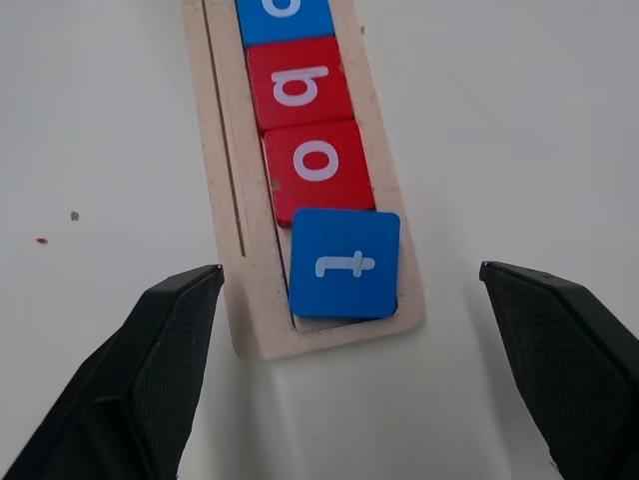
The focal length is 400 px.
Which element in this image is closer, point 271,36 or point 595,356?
point 595,356

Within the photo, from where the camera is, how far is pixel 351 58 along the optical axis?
0.138 m

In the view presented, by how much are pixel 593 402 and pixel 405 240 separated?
68 mm

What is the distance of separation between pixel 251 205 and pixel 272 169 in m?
0.013

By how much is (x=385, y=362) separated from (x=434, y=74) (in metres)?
0.100

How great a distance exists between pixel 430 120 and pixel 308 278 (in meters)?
0.071

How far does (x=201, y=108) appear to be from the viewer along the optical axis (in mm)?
134

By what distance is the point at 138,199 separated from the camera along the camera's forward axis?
0.131m

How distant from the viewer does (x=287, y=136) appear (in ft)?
0.406

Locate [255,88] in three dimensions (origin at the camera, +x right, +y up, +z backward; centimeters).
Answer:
(-1.9, 4.9, -12.8)

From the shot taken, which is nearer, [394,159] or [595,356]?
[595,356]

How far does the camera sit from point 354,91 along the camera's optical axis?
0.440 feet

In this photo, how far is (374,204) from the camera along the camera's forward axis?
12.3cm

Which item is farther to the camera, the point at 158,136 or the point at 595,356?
the point at 158,136

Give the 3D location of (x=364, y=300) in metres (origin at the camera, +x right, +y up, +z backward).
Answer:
(0.014, -0.017, -0.110)

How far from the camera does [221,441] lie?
0.115 m

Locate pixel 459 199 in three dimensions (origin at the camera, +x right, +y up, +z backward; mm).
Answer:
(48, 13, -129)

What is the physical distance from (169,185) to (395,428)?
104mm

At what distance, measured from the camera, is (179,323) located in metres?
0.073

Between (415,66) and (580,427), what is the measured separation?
119 mm

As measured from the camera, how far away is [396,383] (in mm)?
118
